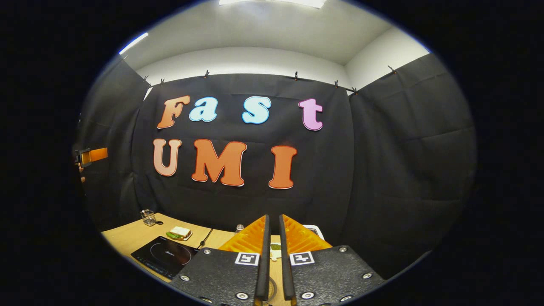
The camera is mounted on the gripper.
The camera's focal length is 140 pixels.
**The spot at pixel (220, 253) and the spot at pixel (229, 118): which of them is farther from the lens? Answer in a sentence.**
Measured from the camera, the farther of the spot at pixel (220, 253) and the spot at pixel (229, 118) is the spot at pixel (229, 118).

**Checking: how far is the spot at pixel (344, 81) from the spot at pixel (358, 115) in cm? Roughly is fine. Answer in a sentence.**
A straight line from the spot at pixel (344, 81) to the spot at pixel (358, 115) would be 177 centimetres long.

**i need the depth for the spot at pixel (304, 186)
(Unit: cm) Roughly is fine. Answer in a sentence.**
The spot at pixel (304, 186) sits 91 centimetres from the camera.

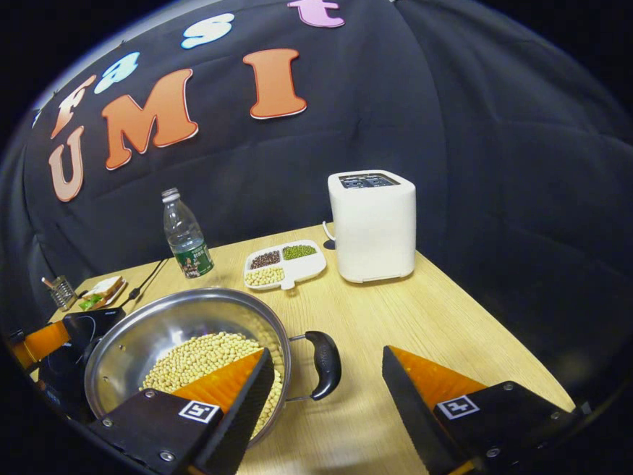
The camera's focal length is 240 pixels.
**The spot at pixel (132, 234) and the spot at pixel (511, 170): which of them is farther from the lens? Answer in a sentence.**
Measured from the camera, the farther of the spot at pixel (132, 234) and the spot at pixel (511, 170) is the spot at pixel (132, 234).

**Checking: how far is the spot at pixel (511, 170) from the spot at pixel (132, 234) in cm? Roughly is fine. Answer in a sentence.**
A straight line from the spot at pixel (511, 170) to the spot at pixel (132, 234) would be 124 centimetres long.

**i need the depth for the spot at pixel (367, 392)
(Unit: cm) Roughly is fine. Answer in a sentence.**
The spot at pixel (367, 392) sits 18 centimetres from the camera.

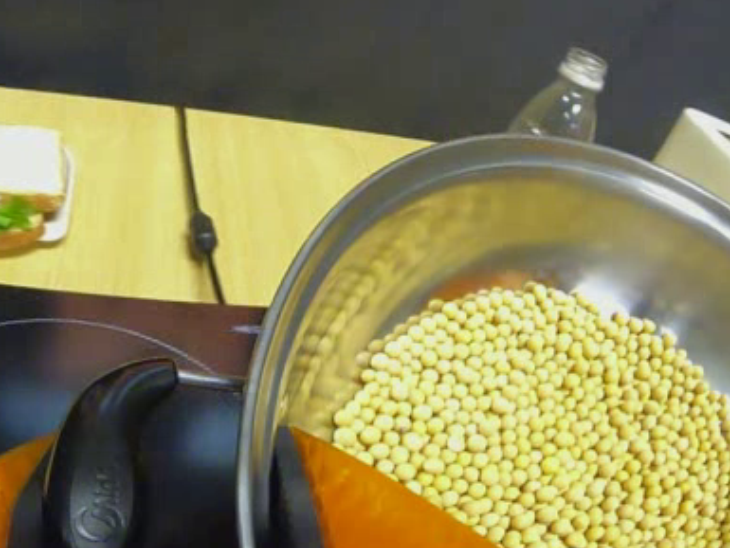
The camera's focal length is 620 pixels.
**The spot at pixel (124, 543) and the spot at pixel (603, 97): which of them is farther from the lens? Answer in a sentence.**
Measured from the camera, the farther of the spot at pixel (124, 543) and the spot at pixel (603, 97) is the spot at pixel (603, 97).

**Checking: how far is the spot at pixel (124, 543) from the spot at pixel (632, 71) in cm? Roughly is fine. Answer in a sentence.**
A straight line from the spot at pixel (124, 543) to the spot at pixel (632, 71) would be 92 centimetres long.

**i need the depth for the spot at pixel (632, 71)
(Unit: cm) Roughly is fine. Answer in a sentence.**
The spot at pixel (632, 71) sits 81 centimetres from the camera.

